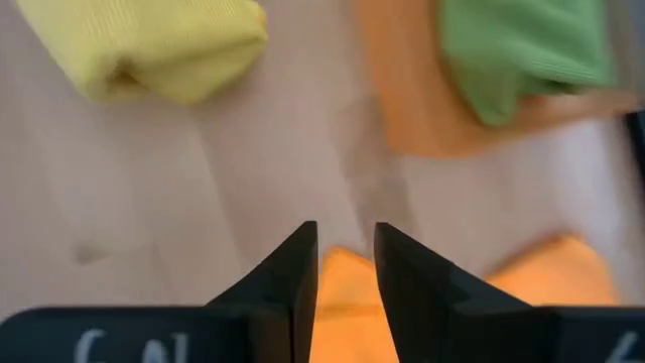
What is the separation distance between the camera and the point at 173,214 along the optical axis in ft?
0.711

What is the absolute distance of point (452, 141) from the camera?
22.4cm

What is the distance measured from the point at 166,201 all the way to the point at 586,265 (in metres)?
0.343

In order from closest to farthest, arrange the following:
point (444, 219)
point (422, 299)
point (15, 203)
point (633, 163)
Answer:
point (422, 299) → point (15, 203) → point (444, 219) → point (633, 163)

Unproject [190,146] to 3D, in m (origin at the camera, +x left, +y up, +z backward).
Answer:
(0.088, 0.024, -0.220)

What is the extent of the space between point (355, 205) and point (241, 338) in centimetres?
21.4

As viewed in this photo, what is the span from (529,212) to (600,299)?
0.100 meters

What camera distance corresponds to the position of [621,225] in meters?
0.309

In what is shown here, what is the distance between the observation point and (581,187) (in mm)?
298

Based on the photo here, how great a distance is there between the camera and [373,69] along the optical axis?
252mm

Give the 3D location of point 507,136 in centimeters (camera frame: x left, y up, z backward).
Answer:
(-13.1, 3.3, -23.0)

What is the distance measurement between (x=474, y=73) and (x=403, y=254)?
0.607 feet

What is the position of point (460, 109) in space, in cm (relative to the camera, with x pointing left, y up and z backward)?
(-9.7, 5.2, -22.9)

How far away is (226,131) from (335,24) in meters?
0.115

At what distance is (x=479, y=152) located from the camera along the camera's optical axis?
273mm

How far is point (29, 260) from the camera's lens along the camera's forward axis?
0.196m

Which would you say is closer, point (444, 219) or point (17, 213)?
point (17, 213)

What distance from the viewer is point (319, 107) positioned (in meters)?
0.242

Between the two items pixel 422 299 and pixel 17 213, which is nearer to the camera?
pixel 422 299

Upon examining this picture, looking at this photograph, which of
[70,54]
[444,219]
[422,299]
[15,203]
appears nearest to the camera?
[422,299]

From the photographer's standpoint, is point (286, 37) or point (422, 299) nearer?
point (422, 299)

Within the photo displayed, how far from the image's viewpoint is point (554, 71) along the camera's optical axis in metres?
0.227

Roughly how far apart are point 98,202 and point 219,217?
75 millimetres
